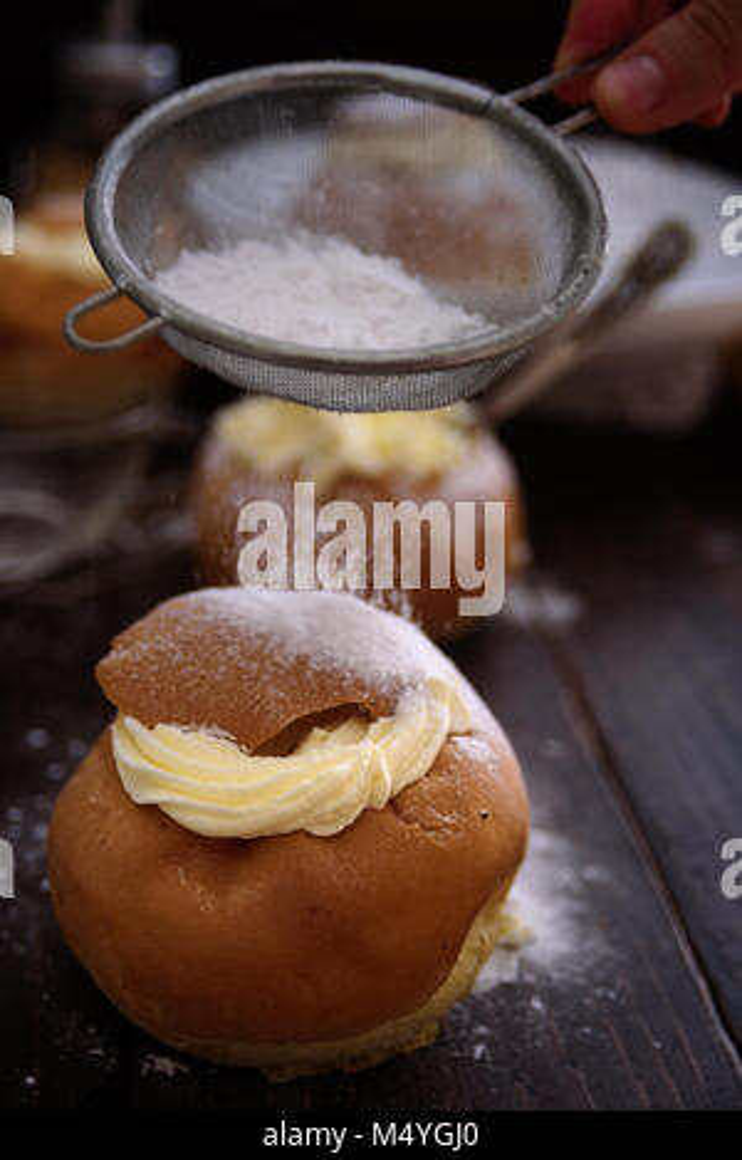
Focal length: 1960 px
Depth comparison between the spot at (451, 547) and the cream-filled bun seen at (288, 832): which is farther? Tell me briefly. The spot at (451, 547) is the more distant one.
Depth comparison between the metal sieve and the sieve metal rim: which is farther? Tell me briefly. The metal sieve is the more distant one.
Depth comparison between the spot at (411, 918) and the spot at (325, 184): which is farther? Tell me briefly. The spot at (325, 184) is the more distant one.
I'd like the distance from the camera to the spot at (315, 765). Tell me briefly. Roughly 35.1 cm.
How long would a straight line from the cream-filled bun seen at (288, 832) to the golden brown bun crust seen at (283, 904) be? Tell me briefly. approx 1.3 cm
